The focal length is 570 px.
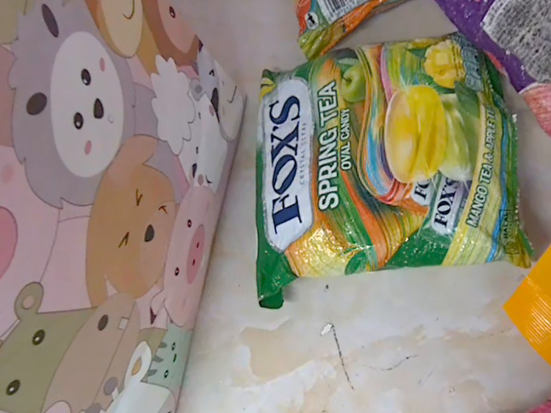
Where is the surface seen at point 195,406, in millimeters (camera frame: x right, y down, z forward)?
(-41, 101, 314)

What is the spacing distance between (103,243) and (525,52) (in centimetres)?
21.0

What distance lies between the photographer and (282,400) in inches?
11.67

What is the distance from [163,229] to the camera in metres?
0.273

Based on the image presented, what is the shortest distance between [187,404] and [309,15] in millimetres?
217

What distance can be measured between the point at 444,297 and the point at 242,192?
0.446 feet

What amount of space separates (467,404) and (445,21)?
20.9cm

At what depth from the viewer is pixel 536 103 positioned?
0.272 m

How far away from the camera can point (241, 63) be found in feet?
1.270

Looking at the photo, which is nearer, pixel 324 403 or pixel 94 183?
pixel 94 183

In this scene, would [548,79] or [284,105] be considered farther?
[284,105]

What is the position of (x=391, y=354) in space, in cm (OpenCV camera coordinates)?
(5.9, 7.0, 28.3)

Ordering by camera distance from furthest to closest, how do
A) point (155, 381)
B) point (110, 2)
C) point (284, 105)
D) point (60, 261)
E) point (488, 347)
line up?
point (284, 105)
point (155, 381)
point (488, 347)
point (110, 2)
point (60, 261)

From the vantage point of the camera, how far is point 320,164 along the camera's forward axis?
0.966 feet

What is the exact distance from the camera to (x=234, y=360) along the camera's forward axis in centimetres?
31.4

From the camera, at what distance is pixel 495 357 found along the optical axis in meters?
0.263

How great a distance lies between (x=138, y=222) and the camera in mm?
256

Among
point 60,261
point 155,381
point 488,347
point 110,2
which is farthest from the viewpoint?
point 155,381

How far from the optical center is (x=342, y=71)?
0.313 meters

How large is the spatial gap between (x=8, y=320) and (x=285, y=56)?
9.10 inches

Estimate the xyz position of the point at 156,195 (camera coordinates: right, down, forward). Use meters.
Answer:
(-0.051, -0.004, 0.267)

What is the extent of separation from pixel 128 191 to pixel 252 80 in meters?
0.156
